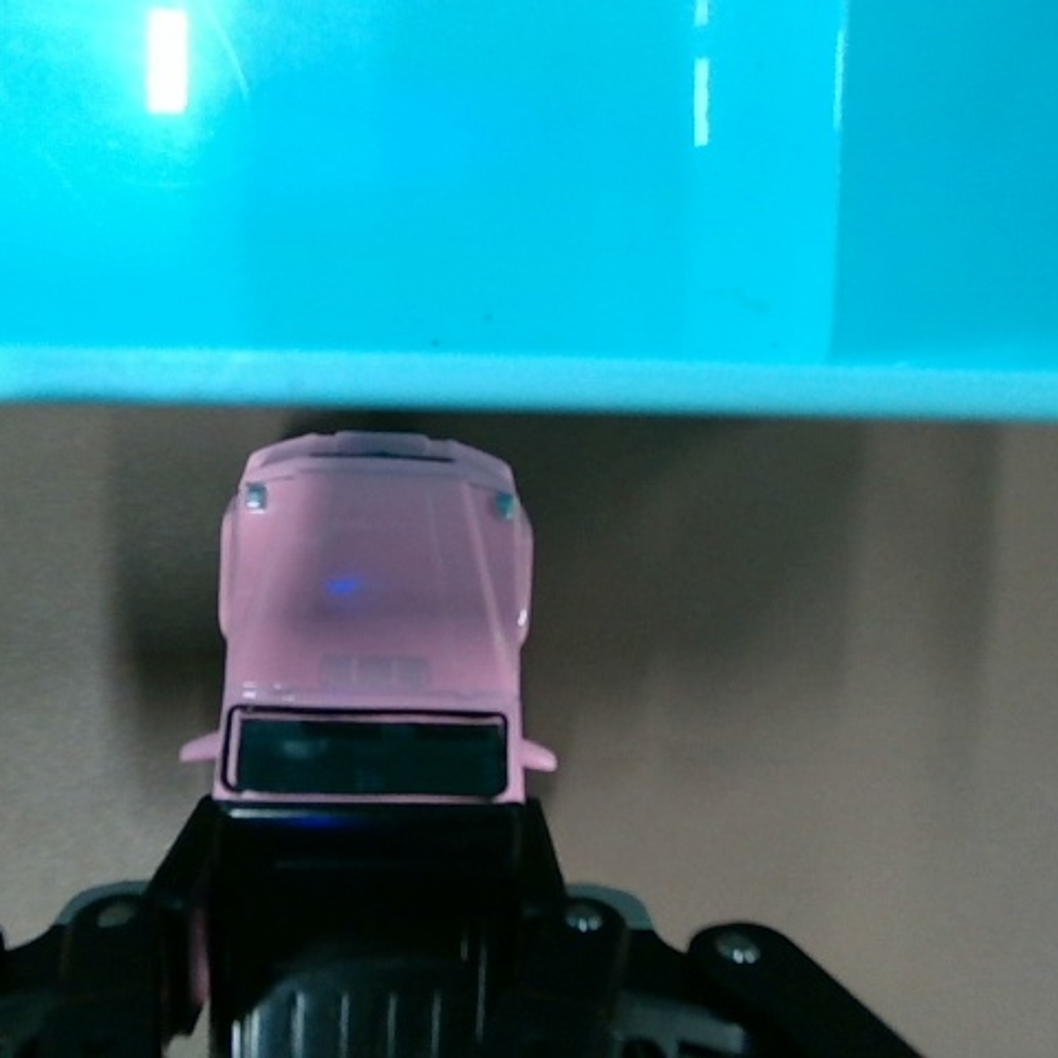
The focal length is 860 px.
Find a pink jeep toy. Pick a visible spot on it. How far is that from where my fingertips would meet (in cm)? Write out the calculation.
Where the fingertips would meet: at (374, 843), depth ≈ 16.4 cm
Pink jeep toy: at (373, 549), depth ≈ 13.5 cm
Forward = object depth − fingertip depth = 13.5 − 16.4 = -2.9 cm
Right of the fingertips ≈ 0.2 cm
Down from the fingertips ≈ -5.7 cm
Distance = √(forward² + right² + down²) = √((-2.9)² + 0.2² + (-5.7)²) = 6.4 cm
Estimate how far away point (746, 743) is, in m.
0.172
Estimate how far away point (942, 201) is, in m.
0.139
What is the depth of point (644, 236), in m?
0.163
